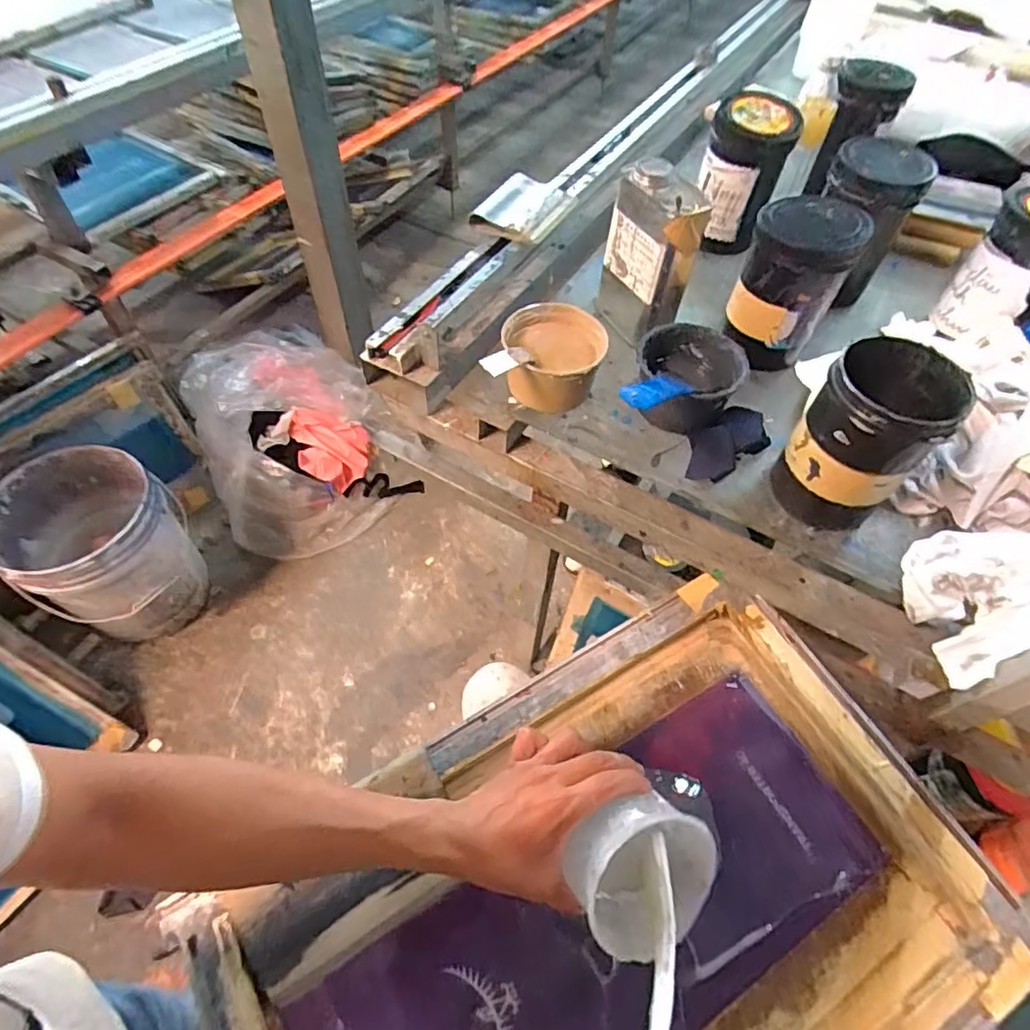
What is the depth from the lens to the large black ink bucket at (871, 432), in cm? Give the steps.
Edge pixels: (928, 346), (808, 525)
Actual size parallel to the image plane ≈ 20.5 cm
Size in the image = √((928 - 808)² + (525 - 346)²) = 216 px
Focal length ≈ 590 px
Depth = focal length × actual size / size in the image = 590 × 20.5 / 216 = 56.0 cm
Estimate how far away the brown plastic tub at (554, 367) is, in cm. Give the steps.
Edge pixels: (554, 302), (554, 414)
Actual size parallel to the image plane ≈ 13.2 cm
Size in the image = 414 - 302 = 112 px
Depth = focal length × actual size / size in the image = 590 × 13.2 / 112 = 69.5 cm
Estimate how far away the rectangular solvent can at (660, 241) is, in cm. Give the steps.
Edge pixels: (674, 168), (624, 339)
Actual size parallel to the image plane ≈ 21.7 cm
Size in the image = √((674 - 624)² + (339 - 168)²) = 178 px
Depth = focal length × actual size / size in the image = 590 × 21.7 / 178 = 71.9 cm
